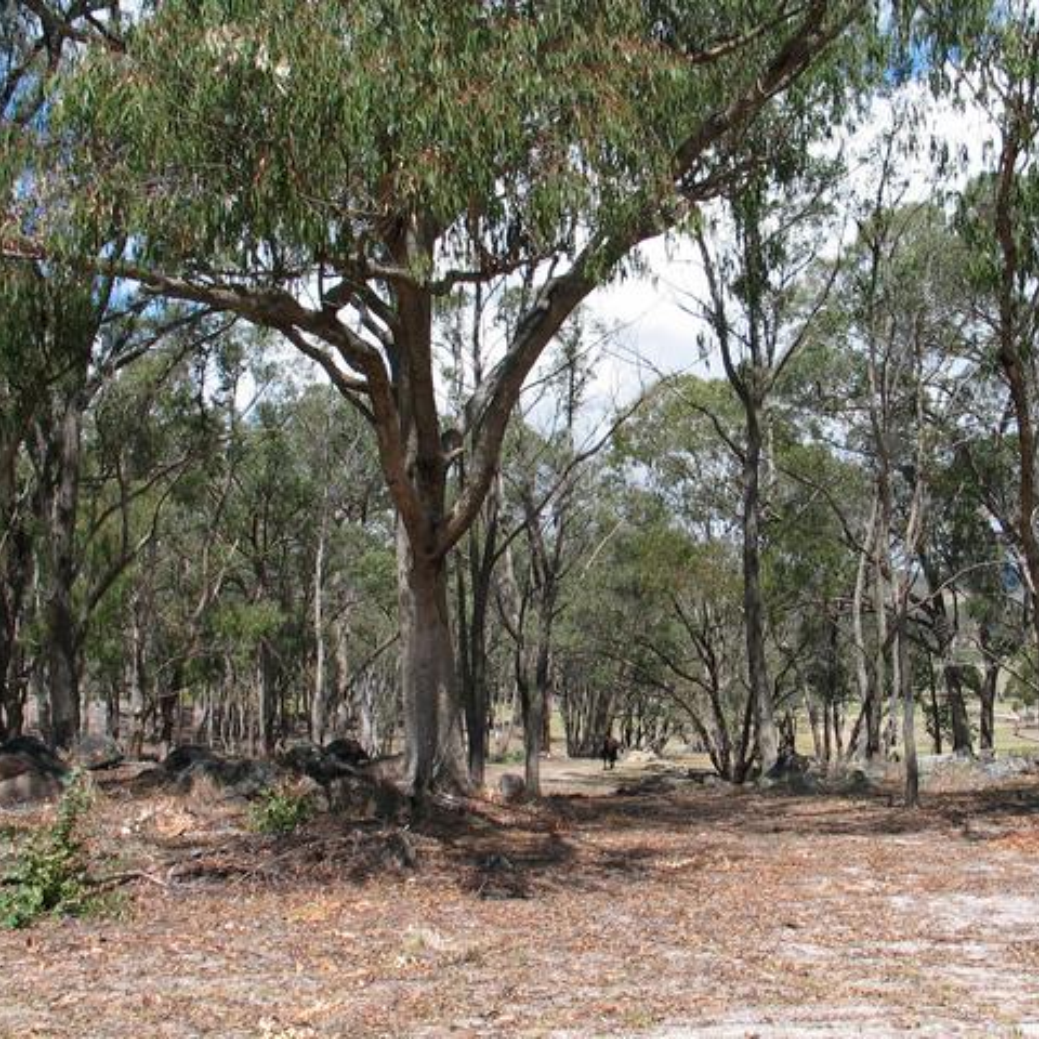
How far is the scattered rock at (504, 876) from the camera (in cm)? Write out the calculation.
Edge pixels: (472, 878), (526, 878)
Actual size ≈ 35.8 cm
Size in pixels = 526 − 472 = 54 px
Focal length ≈ 1300 px
Distance from the camera = focal length × actual size / size in pixels = 1300 × 35.8 / 54 = 861.9 cm
